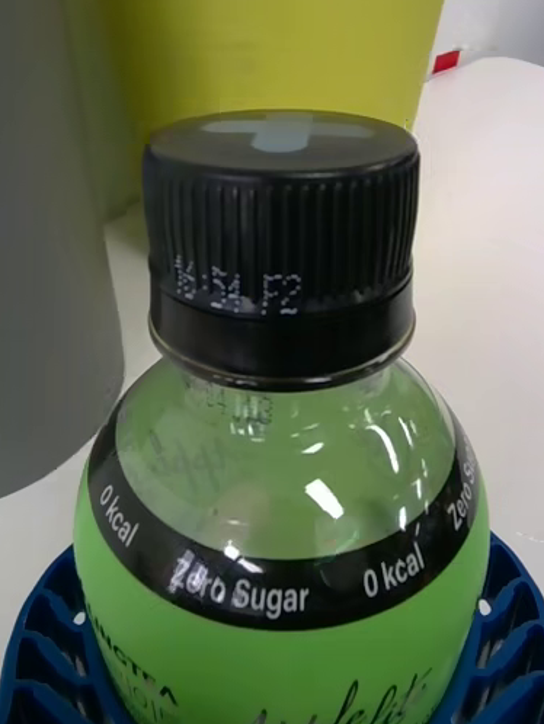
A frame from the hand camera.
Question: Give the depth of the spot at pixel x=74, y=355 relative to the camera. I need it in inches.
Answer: 10.2 in

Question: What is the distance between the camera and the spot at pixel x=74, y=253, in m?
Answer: 0.233 m

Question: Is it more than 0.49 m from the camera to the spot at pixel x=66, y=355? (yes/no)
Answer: no

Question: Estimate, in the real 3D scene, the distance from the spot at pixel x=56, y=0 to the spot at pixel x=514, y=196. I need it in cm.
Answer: 36.5 cm

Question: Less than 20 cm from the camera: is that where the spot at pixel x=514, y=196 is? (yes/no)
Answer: no

